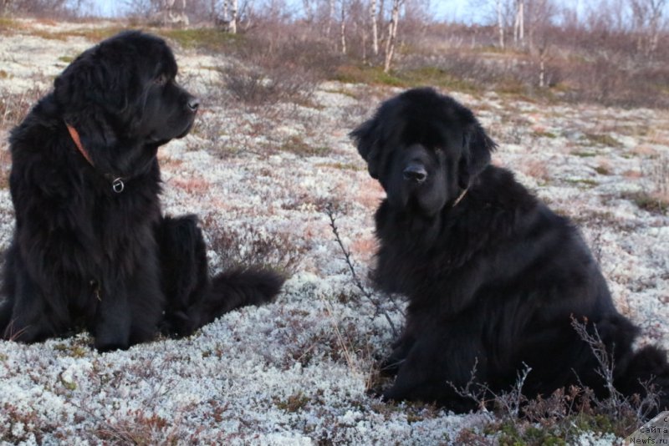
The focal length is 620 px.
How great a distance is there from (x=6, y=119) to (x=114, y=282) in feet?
23.5

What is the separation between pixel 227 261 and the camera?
5066 millimetres

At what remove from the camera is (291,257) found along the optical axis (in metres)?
5.23

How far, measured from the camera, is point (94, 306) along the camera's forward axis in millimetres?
3381

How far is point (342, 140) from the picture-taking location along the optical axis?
12.9 meters

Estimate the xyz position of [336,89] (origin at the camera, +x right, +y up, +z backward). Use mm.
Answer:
(65, 4126, -19031)

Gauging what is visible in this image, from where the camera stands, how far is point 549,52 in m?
34.6

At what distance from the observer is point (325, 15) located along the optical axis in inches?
1201

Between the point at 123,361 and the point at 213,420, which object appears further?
the point at 123,361

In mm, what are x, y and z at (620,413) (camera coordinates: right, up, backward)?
(1141, -764, -2459)

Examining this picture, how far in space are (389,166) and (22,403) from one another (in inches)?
76.7

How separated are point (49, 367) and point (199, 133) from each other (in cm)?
857

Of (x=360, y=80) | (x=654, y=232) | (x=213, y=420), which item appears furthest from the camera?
(x=360, y=80)

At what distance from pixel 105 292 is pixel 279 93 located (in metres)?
12.2

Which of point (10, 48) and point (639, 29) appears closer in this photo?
point (10, 48)

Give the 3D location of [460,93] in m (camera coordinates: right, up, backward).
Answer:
(4.60, 4.72, -22.47)

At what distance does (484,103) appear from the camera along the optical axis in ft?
68.9

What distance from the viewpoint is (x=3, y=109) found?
30.8ft

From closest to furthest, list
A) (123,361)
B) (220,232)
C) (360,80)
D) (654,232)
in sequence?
(123,361) < (220,232) < (654,232) < (360,80)

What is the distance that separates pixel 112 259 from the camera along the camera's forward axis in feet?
10.7

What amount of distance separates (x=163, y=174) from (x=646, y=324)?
6.07m

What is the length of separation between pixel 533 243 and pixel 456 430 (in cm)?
99

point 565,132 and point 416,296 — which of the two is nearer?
point 416,296
